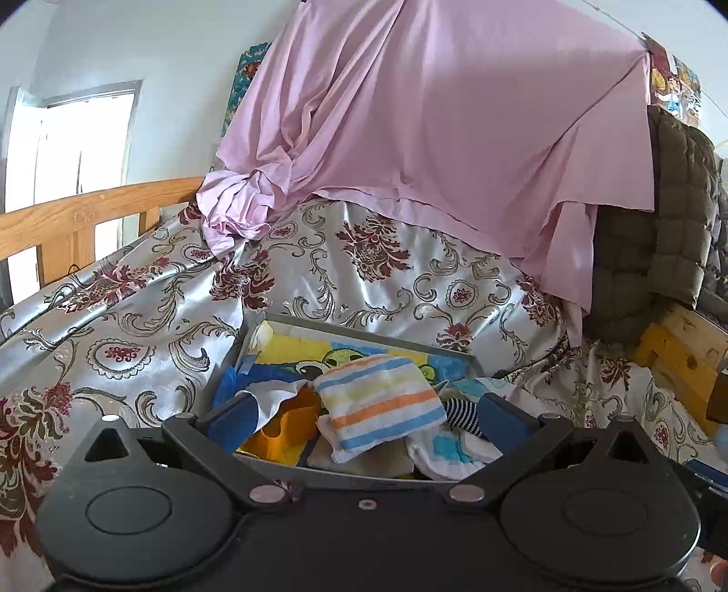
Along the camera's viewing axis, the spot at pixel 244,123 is 35.7 inches out.
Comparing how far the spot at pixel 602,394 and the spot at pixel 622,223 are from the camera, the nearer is the spot at pixel 602,394.
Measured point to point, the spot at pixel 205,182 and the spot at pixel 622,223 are 39.8 inches apart.
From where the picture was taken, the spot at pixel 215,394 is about 13.4 inches away.
